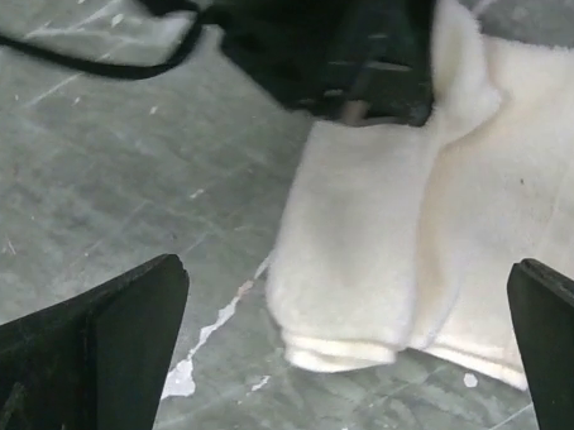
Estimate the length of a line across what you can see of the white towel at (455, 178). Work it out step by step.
True size ≈ 15.9 cm
Opposite edges: (377, 363), (514, 43)
Size in pixels = √((514 − 377)² + (363 − 43)²) = 348 px
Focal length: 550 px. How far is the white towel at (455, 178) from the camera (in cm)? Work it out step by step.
Distance = focal length × true size ÷ size in pixels = 550 × 15.9 ÷ 348 = 25.1 cm
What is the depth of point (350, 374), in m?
0.276
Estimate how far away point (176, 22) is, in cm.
27.4
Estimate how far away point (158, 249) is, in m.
0.272
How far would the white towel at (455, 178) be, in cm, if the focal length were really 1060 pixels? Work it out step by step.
Distance = focal length × true size ÷ size in pixels = 1060 × 15.9 ÷ 348 = 48.4 cm
